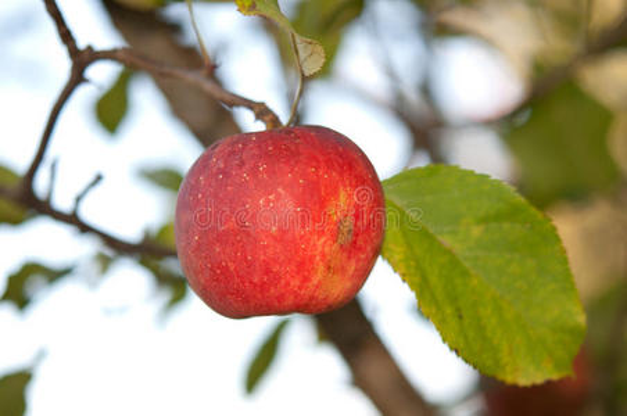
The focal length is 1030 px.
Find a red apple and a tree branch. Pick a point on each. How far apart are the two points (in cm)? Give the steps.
Red apple: at (280, 221), depth ≈ 33.3 cm
Tree branch: at (190, 79), depth ≈ 35.3 cm
Offset in the image plane ≈ 5.8 cm
Depth offset = 35.3 - 33.3 = 2.0 cm
Distance = sqrt(offset in the image plane^2 + depth offset^2) = sqrt(5.8^2 + 2.0^2) = 6.1 cm
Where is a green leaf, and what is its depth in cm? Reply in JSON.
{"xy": [486, 271], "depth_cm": 37.4}
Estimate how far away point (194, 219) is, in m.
0.341
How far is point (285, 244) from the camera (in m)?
0.335
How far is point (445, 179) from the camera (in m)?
0.387
